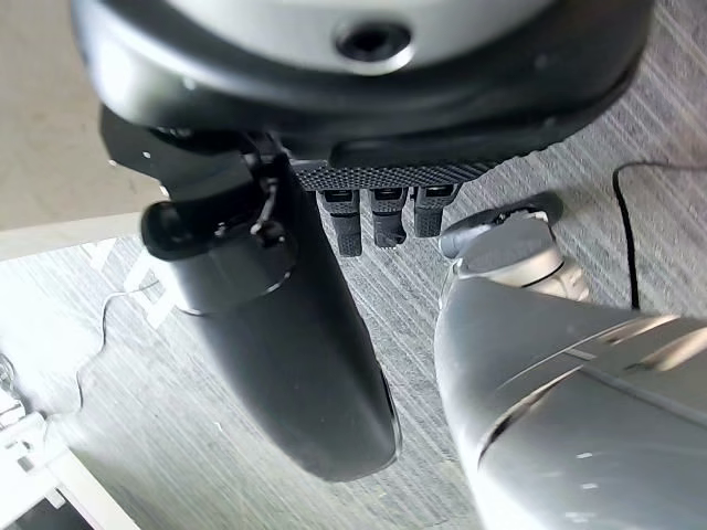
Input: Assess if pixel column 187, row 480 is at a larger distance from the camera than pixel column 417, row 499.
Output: yes
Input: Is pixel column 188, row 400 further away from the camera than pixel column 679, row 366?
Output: yes
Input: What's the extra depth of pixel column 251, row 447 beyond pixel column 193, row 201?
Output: 0.955 meters
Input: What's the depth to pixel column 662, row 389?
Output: 0.116 meters
